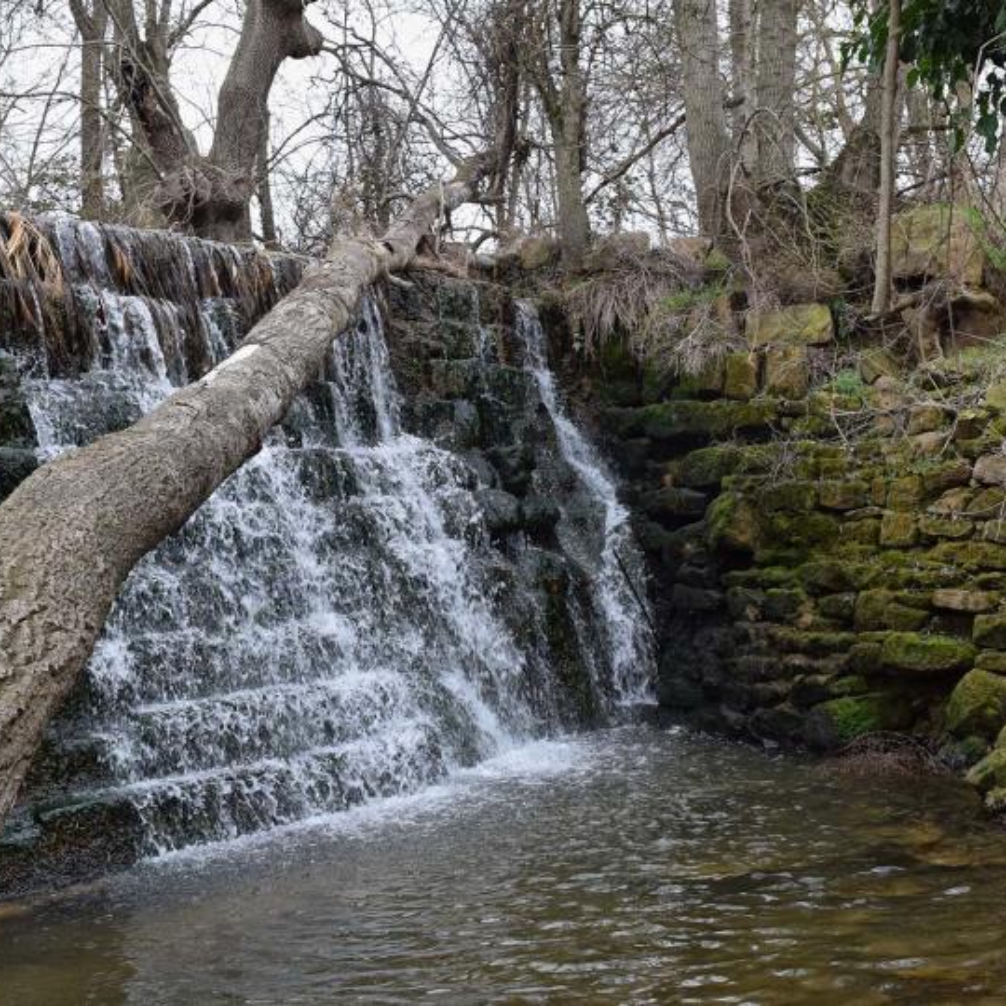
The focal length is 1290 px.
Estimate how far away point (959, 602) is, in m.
7.199
